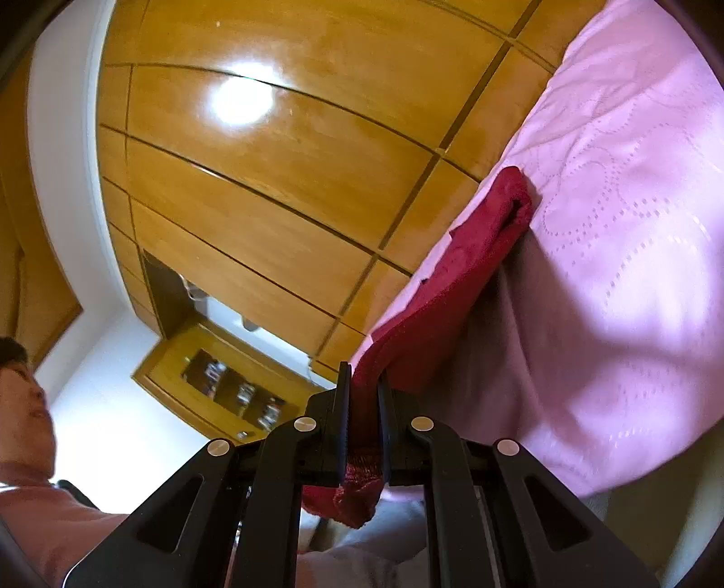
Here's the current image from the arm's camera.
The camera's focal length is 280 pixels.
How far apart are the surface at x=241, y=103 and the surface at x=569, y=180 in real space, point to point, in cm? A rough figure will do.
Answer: Around 90 cm, point to point.
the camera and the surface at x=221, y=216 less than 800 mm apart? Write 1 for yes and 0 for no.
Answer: 0
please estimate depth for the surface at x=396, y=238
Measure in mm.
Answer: Somewhere near 832 mm.
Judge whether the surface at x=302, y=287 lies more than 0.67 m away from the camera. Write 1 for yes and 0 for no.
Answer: 1
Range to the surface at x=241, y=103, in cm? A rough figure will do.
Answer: The depth is 66 cm.
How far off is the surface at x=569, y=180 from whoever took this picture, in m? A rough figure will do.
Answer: It's about 0.23 m away.
